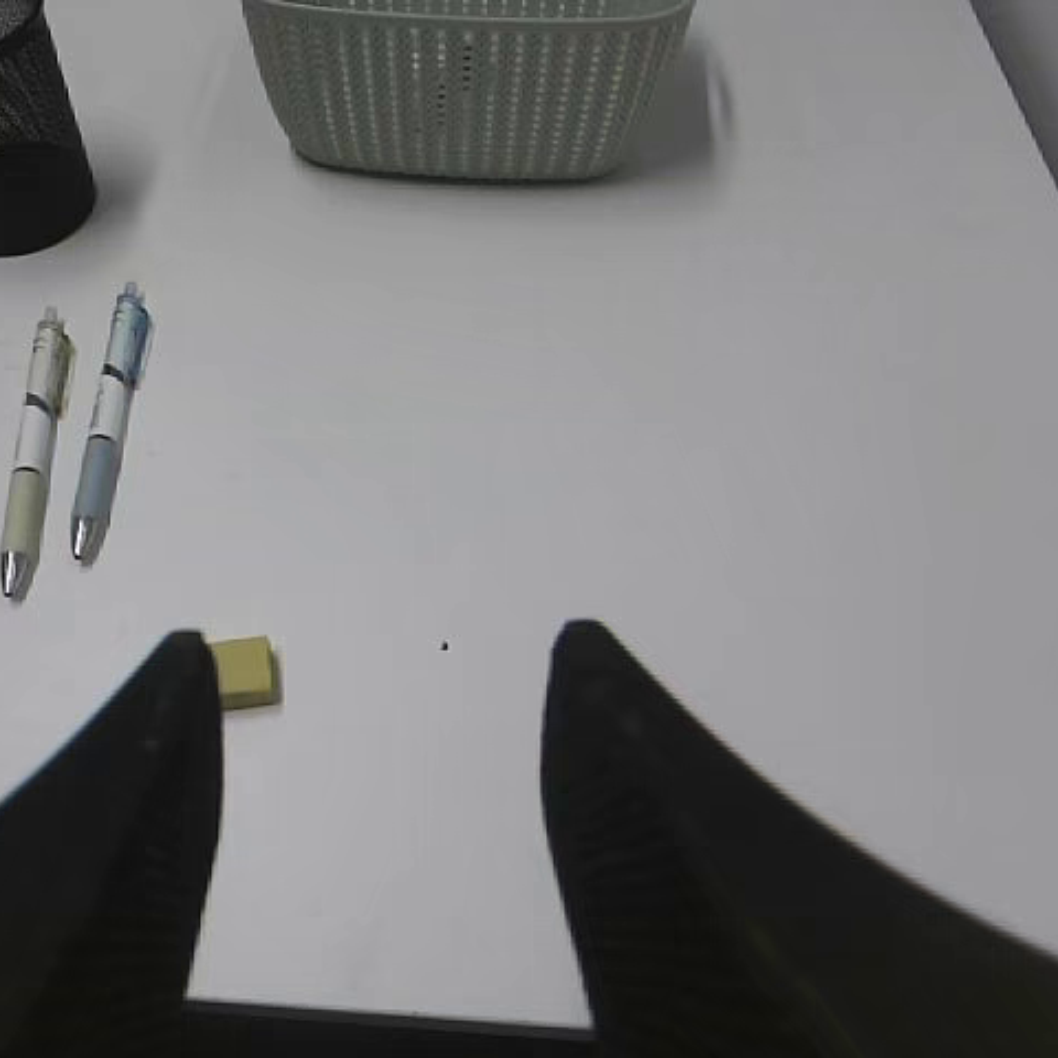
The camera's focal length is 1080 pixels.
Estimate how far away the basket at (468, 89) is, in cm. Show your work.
Real size ≈ 17.6 cm
Edge pixels: (267, 90), (653, 90)
Size in the image = 653 − 267 = 386 px
Depth = focal length × real size ÷ size in the image = 1080 × 17.6 ÷ 386 = 49.2 cm
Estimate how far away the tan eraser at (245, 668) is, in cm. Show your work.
Real size ≈ 2.2 cm
Edge pixels: (242, 640), (251, 706)
Size in the image = √((251 − 242)² + (706 − 640)²) = 67 px
Depth = focal length × real size ÷ size in the image = 1080 × 2.2 ÷ 67 = 35.5 cm
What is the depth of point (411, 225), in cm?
51.0
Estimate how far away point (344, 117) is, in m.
0.50
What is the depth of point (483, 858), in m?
0.33
